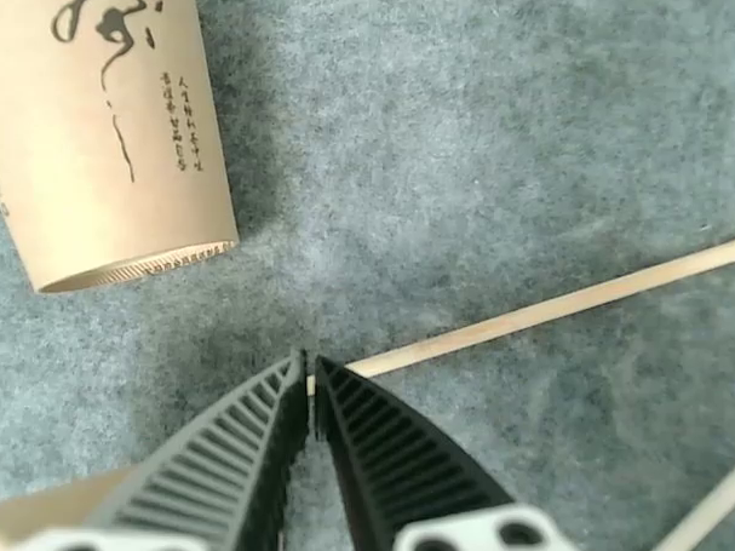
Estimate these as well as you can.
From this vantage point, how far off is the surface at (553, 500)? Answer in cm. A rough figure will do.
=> 14 cm
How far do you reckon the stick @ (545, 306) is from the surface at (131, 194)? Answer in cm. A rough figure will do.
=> 11 cm
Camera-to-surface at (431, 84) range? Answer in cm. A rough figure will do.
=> 15 cm
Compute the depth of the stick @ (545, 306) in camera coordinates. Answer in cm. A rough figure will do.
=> 15 cm
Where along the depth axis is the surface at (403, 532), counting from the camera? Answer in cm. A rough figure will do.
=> 7 cm
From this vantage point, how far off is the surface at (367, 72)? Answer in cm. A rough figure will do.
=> 16 cm
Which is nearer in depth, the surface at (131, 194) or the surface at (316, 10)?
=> the surface at (131, 194)
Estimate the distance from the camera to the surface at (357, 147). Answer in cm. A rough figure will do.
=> 16 cm
